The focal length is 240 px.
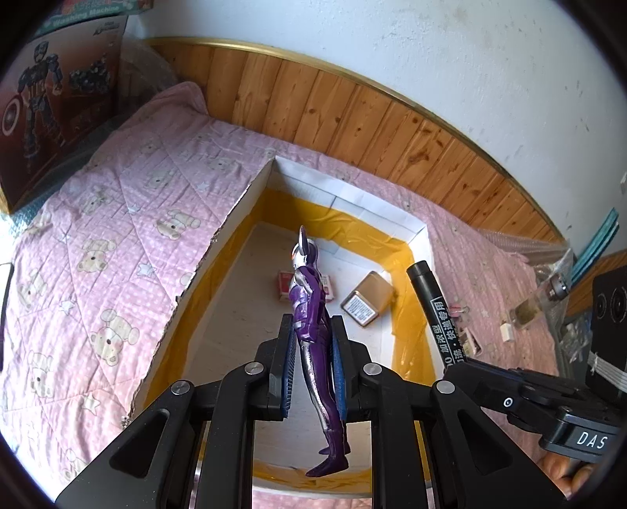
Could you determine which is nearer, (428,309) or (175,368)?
(428,309)

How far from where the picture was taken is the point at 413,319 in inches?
10.38

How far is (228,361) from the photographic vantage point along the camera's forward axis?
22.7 cm

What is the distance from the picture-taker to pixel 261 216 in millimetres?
342

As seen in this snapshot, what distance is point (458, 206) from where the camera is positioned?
0.626 meters

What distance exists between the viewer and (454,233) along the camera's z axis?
0.582 meters

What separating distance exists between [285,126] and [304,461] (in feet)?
2.159

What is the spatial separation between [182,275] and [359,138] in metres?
0.509

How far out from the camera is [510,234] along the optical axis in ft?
2.117

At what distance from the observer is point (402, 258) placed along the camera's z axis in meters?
0.335

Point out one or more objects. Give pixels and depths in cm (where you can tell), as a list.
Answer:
- quilted cotton bedspread (118, 219): 27.6 cm
- scuffed white wall (431, 51)
- cardboard box (235, 219)

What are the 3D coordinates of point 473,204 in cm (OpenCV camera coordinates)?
(50.0, -16.9, 60.8)

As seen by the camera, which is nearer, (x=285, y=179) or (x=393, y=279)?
(x=285, y=179)

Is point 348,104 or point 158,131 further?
point 348,104

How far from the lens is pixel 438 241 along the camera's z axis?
517 mm

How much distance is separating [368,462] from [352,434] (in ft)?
0.141

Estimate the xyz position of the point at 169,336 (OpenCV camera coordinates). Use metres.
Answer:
(-0.092, 0.050, 0.132)

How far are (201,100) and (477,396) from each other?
28.86 inches
